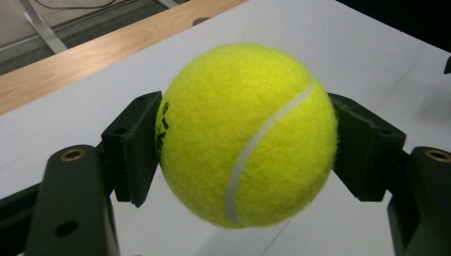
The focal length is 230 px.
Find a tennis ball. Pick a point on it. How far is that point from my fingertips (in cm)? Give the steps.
Where the fingertips would meet: at (235, 118), depth ≈ 10.8 cm
Tennis ball: at (246, 124), depth ≈ 5.4 cm
Forward = object depth - fingertip depth = 5.4 - 10.8 = -5.4 cm
Right of the fingertips ≈ 0.0 cm
Down from the fingertips ≈ 0.4 cm
Straight-line distance = sqrt(forward^2 + right^2 + down^2) = sqrt((-5.4)^2 + 0.0^2 + 0.4^2) = 5.4 cm
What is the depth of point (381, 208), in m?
0.232
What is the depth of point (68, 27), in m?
1.491
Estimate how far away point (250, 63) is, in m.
0.060
